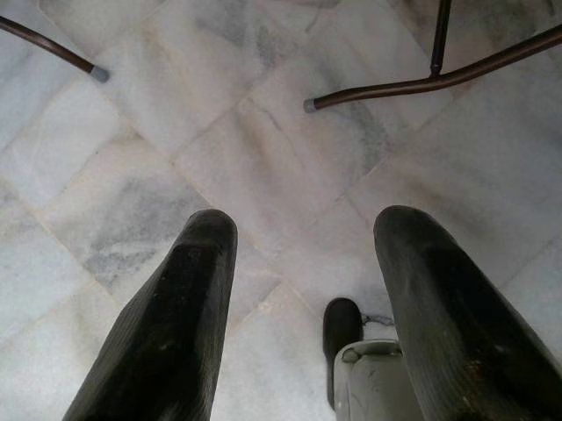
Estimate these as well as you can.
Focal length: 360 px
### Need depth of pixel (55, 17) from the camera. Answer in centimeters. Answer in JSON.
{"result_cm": 73.3}

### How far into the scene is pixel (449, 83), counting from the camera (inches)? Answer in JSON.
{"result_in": 21.1}

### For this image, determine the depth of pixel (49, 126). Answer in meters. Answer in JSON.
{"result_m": 0.697}

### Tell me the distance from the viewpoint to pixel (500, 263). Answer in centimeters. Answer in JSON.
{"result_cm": 65.6}

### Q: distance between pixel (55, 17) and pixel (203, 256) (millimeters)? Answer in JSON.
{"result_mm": 900}

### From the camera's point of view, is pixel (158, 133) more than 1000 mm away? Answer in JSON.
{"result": false}

